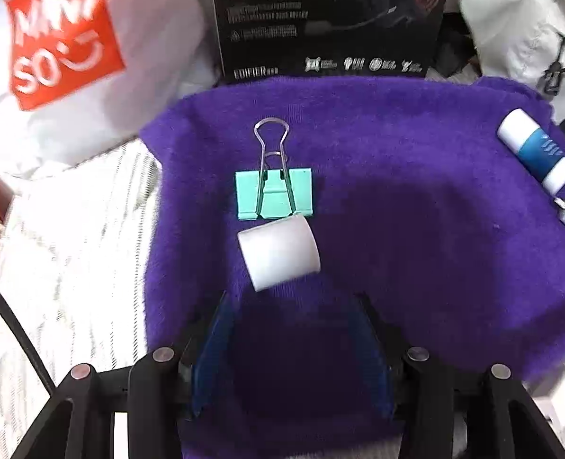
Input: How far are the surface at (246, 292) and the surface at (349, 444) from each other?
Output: 9.1 centimeters
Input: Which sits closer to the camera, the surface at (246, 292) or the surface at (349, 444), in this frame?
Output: The surface at (349, 444)
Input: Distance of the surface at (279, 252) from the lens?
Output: 12.6 centimeters
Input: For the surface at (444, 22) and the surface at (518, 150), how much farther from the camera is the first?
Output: 7.8 centimeters
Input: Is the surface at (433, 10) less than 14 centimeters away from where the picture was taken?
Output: No
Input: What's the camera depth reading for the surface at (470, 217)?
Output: 16.0 centimeters
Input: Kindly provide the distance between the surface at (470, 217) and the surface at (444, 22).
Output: 28.7 centimeters
